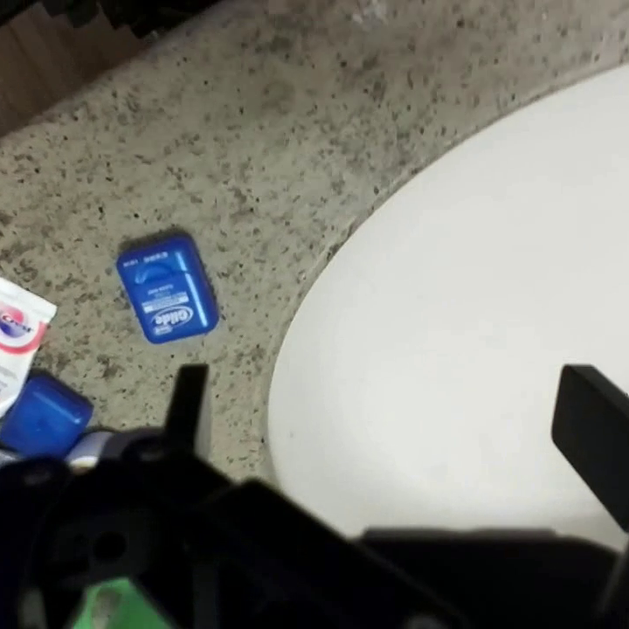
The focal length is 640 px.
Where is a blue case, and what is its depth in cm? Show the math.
Pixel: (160, 267)
Edges: (151, 245), (184, 337)
Apparent span = sqrt((184 - 151)^2 + (337 - 245)^2) = 98 px
Real span ≈ 5.2 cm
Distance = focal length * real span / apparent span = 640 * 5.2 / 98 = 34.0 cm
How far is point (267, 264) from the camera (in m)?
0.33
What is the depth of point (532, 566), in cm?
9.0
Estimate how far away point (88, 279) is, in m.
0.35
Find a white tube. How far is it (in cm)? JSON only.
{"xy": [20, 313], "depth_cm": 36.4}
